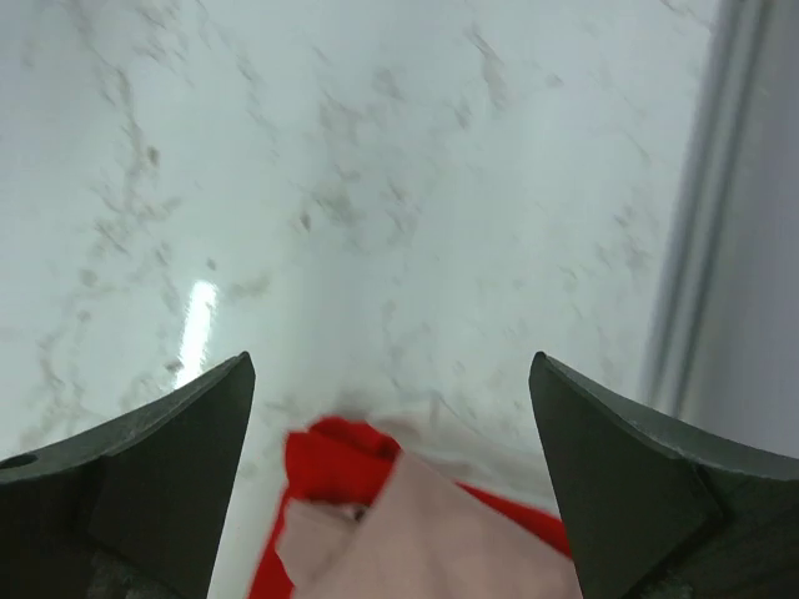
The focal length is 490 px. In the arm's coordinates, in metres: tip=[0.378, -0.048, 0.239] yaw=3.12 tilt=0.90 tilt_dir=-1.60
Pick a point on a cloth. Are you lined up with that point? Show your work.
Cloth: pixel (340, 461)
Spot straight below the gripper: (391, 336)
Gap right in the picture ≈ -0.033 m
Gap up in the picture ≈ -0.078 m
Picture right, in the arm's axes = (cos(yaw), sin(yaw)) = (cos(3.12), sin(3.12)) = (-1.000, 0.022)
Picture up, in the arm's axes = (-sin(yaw), cos(yaw)) = (-0.022, -1.000)
Move = gap right × picture right + gap up × picture up = -0.033 × (-1.000, 0.022) + (-0.078) × (-0.022, -1.000) = (0.035, 0.077) m
Goal = tip + move = (0.378, -0.048) + (0.035, 0.077) = (0.413, 0.029) m
Length of the move = √(0.035² + 0.077²) = 0.085 m
Lined up (within 0.02 m)? 0.085 ≥ 0.02, so no
